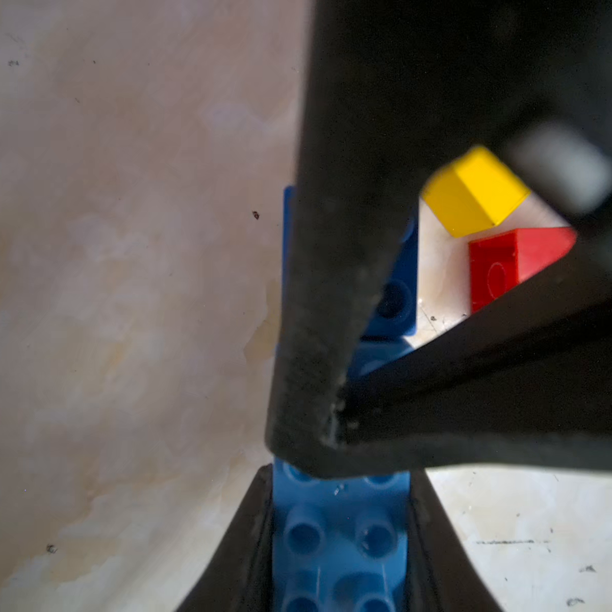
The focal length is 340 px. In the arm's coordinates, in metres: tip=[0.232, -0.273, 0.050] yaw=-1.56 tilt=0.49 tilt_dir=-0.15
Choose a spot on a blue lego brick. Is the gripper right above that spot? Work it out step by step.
Blue lego brick: pixel (338, 535)
Going straight down, the gripper lands at: (332, 487)
Offset right in the picture ≈ 0.000 m
Offset up in the picture ≈ 0.000 m
Picture right, in the arm's axes = (cos(yaw), sin(yaw)) = (cos(-1.56), sin(-1.56)) = (0.011, -1.000)
Picture up, in the arm's axes = (-sin(yaw), cos(yaw)) = (1.000, 0.011)
Move = offset right · picture right + offset up · picture up = 0.000 · (0.011, -1.000) + 0.000 · (1.000, 0.011) = (0.000, 0.000) m
New position = tip + move = (0.232, -0.273) + (0.000, 0.000) = (0.232, -0.273) m
Distance to move = √(0.000² + 0.000²) = 0.000 m
Lined up (within 0.02 m)? 0.000 < 0.02, so yes
